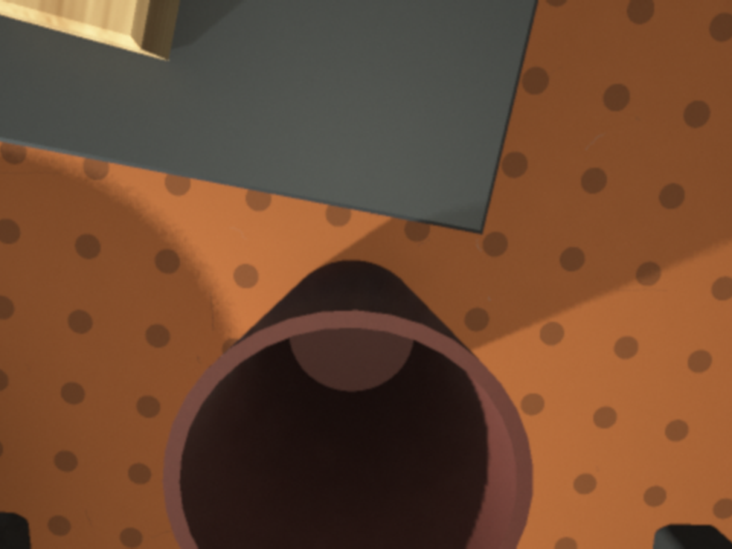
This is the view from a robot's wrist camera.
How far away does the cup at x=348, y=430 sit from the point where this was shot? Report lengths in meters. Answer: approx. 0.183 m
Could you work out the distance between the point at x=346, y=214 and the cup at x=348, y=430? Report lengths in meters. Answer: approx. 0.067 m
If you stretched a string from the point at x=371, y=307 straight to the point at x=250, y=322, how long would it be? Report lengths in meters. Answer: approx. 0.102 m
